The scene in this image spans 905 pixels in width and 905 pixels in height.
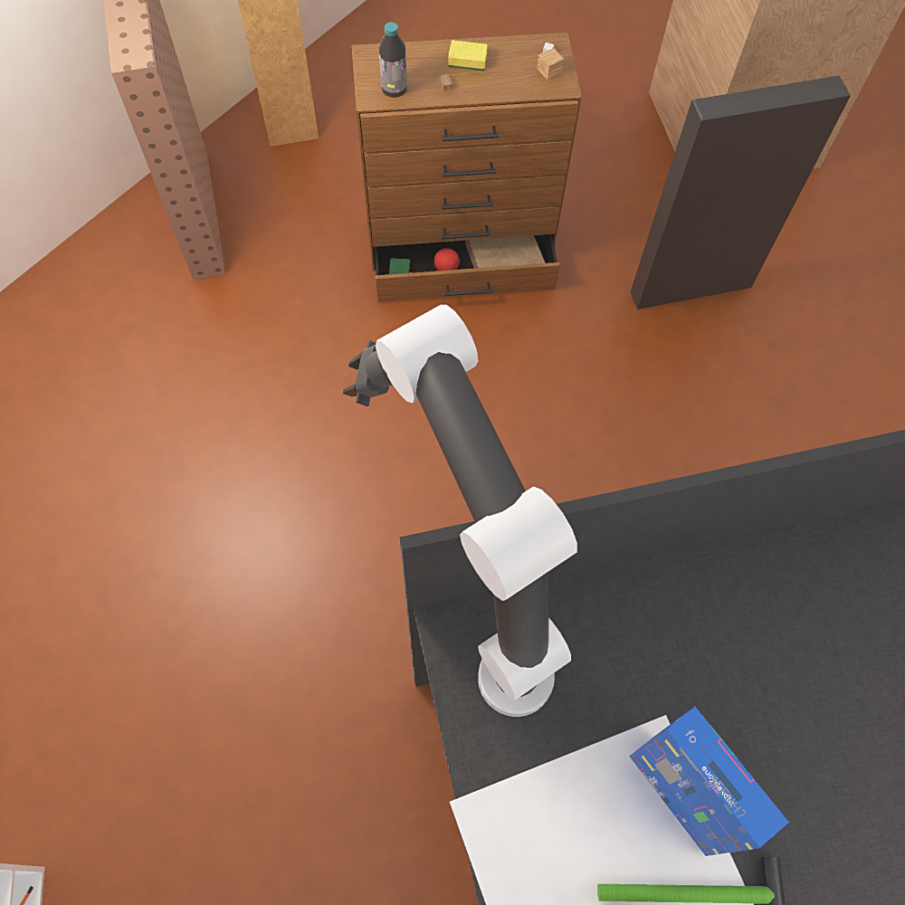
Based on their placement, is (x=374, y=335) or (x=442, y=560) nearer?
(x=442, y=560)

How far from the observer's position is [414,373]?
1.261 m

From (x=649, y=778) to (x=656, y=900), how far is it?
0.180 meters

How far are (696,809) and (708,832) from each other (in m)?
0.046

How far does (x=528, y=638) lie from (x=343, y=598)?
116.2 centimetres

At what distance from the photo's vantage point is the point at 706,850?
1.486 m

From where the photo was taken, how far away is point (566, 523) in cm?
112.5

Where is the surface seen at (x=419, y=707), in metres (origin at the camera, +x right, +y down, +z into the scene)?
(-0.081, 0.623, 2.289)

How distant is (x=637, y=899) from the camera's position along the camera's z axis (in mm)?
1462

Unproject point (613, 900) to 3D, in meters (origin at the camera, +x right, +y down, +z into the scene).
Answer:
(0.251, 0.700, 1.463)

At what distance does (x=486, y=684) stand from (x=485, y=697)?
21 millimetres

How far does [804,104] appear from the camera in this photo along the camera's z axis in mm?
2144

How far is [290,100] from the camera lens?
2.897m

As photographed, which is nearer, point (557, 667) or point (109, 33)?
point (557, 667)

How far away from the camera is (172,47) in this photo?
259.5 centimetres

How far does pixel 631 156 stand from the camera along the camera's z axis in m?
3.055

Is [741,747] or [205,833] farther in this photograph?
[205,833]
